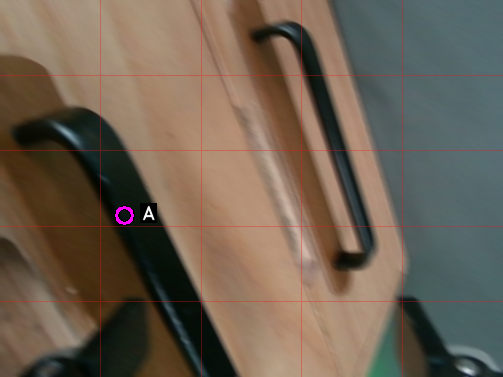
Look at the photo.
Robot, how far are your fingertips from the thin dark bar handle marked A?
That's about 6 cm.
